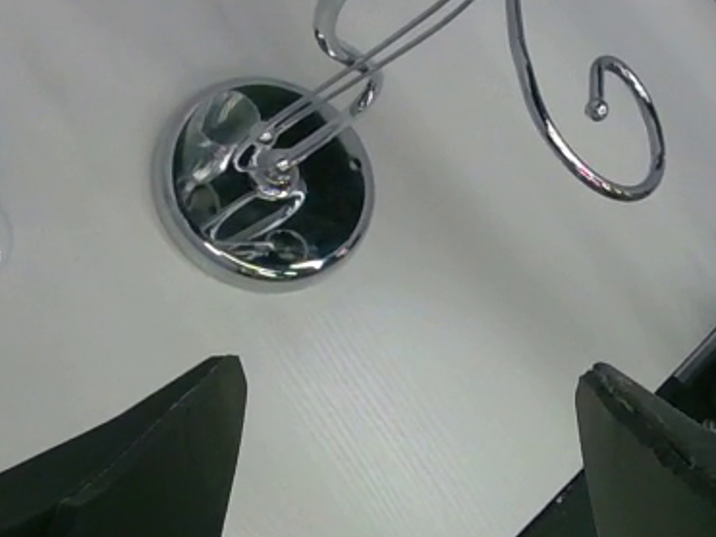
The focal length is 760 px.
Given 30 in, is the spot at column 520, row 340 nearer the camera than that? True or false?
true
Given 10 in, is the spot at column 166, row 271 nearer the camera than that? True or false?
false
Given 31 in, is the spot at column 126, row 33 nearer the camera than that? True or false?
true
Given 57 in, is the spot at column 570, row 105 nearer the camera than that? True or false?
true
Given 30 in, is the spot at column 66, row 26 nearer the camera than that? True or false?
true
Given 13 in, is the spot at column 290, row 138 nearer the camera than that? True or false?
false
